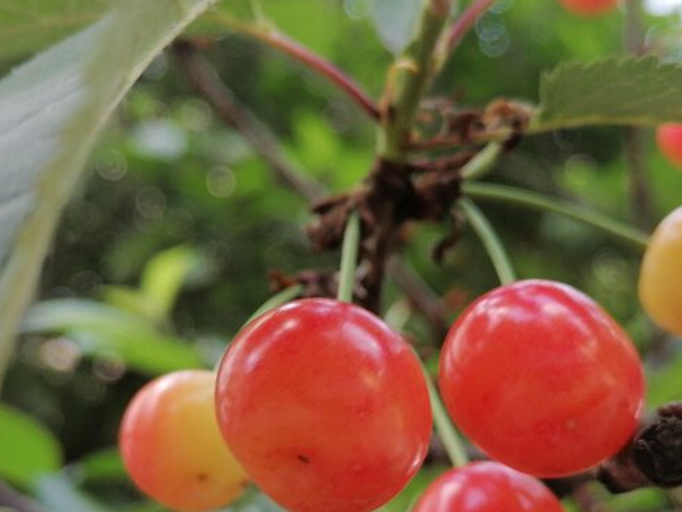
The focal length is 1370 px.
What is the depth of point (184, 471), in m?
0.14
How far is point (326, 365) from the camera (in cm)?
11.1
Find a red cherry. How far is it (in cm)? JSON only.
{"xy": [324, 408], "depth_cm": 10.9}
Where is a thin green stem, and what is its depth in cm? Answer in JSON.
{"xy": [556, 208], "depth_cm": 14.8}
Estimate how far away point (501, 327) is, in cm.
12.0
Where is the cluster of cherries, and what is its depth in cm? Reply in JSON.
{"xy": [491, 388], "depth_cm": 11.8}
